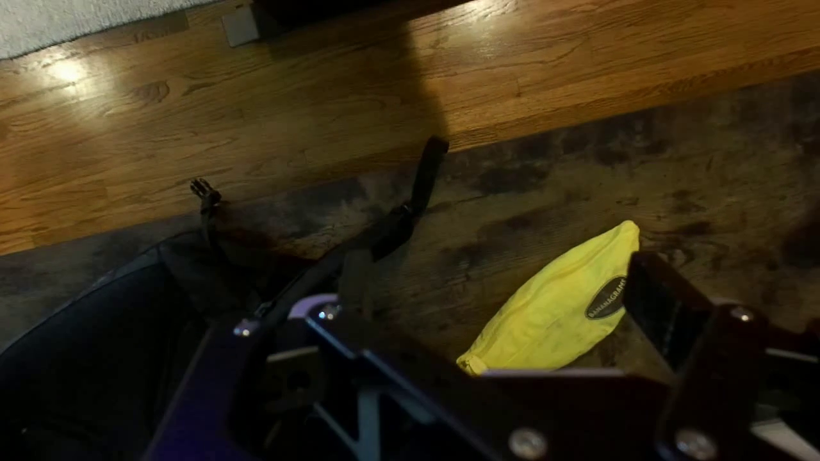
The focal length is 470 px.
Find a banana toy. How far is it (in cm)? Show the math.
Position in the image: (545, 307)
Edges: (532, 276), (590, 349)
Size in the image = √((590 − 532)² + (349 − 276)²) = 93 px
Physical size ≈ 8.7 cm
Distance = focal length × physical size ÷ size in the image = 470 × 8.7 ÷ 93 = 44.0 cm
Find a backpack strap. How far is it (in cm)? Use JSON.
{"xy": [428, 175], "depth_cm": 46.9}
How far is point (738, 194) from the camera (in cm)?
46.7
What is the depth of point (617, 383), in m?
0.095
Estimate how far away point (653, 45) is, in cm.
117.4
